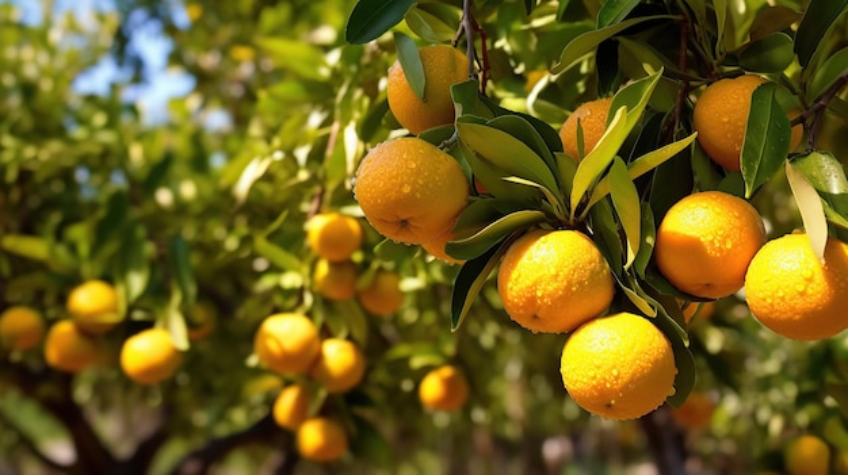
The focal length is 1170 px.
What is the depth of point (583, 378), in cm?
69.5
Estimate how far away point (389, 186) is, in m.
0.706
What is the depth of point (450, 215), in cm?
73.0
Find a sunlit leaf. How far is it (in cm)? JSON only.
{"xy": [764, 138], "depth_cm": 70.0}
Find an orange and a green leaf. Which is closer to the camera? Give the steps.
Orange: at (554, 280), depth ≈ 68.7 cm
Green leaf: at (596, 39), depth ≈ 75.6 cm
Depths: 68.7 < 75.6
Closer to the camera: orange
